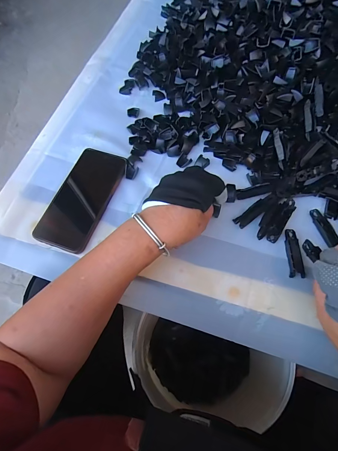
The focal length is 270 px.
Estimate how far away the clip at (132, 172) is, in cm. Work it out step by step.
Edges: (129, 162), (129, 180)
True size ≈ 2.7 cm
Size in the image = 180 - 162 = 18 px
Distance = focal length * true size / size in the image = 270 * 2.7 / 18 = 40.5 cm
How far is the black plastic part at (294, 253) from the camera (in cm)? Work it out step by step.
Edges: (288, 229), (295, 276)
True size ≈ 6.2 cm
Size in the image = sqrt((295 - 288)^2 + (276 - 229)^2) = 48 px
Distance = focal length * true size / size in the image = 270 * 6.2 / 48 = 34.9 cm
